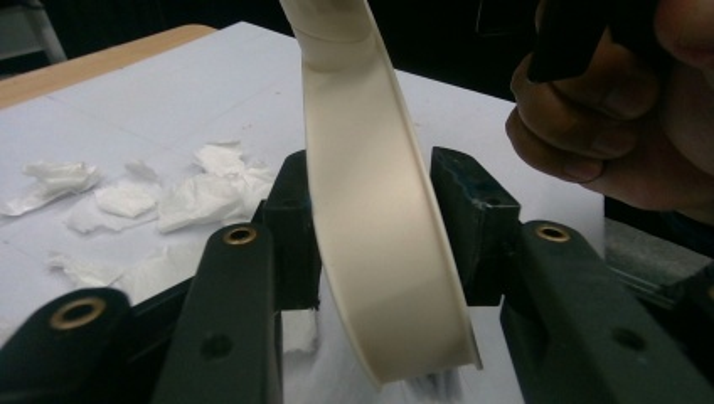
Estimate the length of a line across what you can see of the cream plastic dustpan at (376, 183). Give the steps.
Actual size: about 2.7 cm
Endpoints: (313, 201), (424, 170)
Apparent size = sqrt((424 - 313)^2 + (201 - 170)^2) = 115 px
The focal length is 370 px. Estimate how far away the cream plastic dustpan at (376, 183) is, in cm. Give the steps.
Distance from the camera = focal length * actual size / apparent size = 370 * 2.7 / 115 = 8.7 cm
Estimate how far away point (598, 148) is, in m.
0.13
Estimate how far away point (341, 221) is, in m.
0.08
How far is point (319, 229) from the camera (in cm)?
8.3
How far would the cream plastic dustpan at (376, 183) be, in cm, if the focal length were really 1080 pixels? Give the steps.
Distance from the camera = focal length * actual size / apparent size = 1080 * 2.7 / 115 = 25.4 cm
